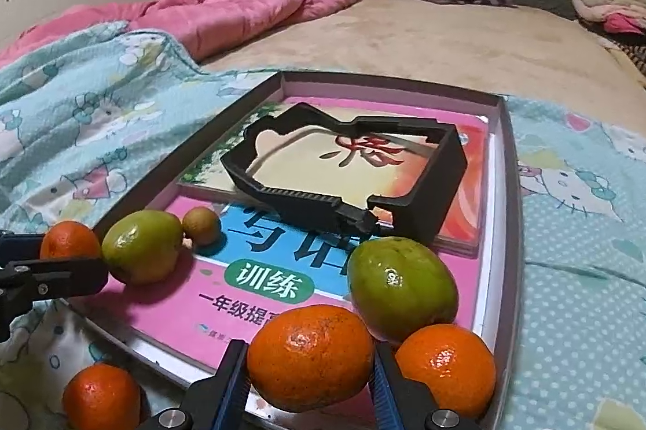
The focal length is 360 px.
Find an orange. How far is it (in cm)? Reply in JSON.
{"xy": [446, 357], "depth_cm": 10.7}
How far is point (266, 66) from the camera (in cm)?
44.1
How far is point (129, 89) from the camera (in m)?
0.392
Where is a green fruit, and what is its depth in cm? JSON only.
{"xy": [401, 286], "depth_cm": 13.3}
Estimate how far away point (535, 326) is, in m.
0.147
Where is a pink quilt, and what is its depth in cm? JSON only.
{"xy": [218, 13], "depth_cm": 53.0}
